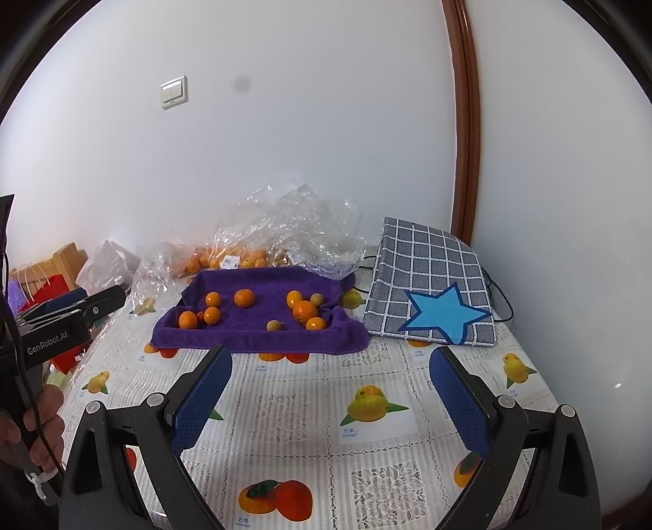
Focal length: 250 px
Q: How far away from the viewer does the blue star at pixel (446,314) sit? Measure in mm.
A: roughly 410 millimetres
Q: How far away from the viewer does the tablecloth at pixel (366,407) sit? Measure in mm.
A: roughly 297 millimetres
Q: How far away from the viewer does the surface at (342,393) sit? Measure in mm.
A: roughly 320 millimetres
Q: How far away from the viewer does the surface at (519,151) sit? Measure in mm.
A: roughly 383 millimetres
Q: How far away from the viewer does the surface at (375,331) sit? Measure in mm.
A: roughly 400 millimetres
